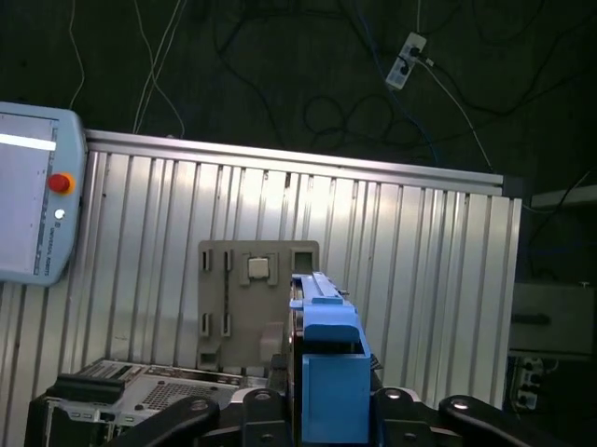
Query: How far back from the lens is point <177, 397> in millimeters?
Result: 526
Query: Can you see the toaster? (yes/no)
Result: No
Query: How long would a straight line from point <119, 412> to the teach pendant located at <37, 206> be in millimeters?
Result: 367
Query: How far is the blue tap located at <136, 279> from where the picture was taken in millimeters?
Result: Not visible
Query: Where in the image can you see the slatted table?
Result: <438, 278>
